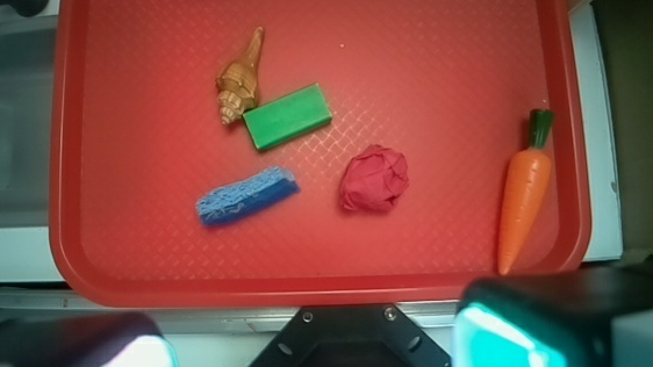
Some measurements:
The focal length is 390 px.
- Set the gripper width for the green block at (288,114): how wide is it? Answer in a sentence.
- To fit around the green block at (288,114), the fingers should spread 1.2 in.
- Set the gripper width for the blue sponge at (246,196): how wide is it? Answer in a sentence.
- To fit around the blue sponge at (246,196), the fingers should spread 1.0 in.
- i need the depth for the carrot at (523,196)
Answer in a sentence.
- The z-distance from the camera to the carrot at (523,196) is 10.8 in.
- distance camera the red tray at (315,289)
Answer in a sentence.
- The depth of the red tray at (315,289) is 10.9 in.
